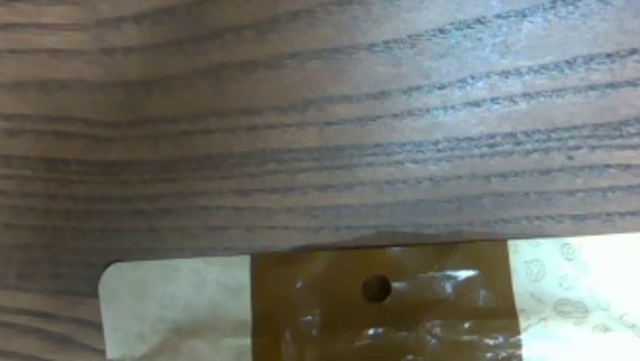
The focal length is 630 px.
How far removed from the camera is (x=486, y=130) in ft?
0.539

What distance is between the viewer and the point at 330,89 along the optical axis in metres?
0.163

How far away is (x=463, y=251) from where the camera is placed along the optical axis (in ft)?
0.555

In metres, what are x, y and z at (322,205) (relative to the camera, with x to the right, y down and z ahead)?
(0.000, 0.007, 0.169)

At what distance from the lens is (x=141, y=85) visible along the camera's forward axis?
164 mm

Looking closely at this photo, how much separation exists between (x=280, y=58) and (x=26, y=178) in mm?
78

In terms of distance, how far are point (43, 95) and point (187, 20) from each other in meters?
0.044

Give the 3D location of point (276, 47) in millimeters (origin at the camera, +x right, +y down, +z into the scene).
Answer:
(-11, -33, 161)

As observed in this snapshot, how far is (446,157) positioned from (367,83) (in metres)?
0.028

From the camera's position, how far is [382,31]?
16.0 centimetres

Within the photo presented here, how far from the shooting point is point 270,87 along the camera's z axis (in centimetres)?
16.3

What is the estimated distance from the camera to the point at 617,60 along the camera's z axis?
6.31 inches

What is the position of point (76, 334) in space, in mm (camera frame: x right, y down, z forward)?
(-73, 46, 179)

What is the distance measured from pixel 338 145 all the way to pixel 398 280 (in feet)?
0.128

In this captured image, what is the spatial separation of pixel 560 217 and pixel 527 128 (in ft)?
0.084

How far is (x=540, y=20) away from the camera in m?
0.159

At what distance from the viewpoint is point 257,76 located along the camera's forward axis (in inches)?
6.40

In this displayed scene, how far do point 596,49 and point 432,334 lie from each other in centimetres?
8.1
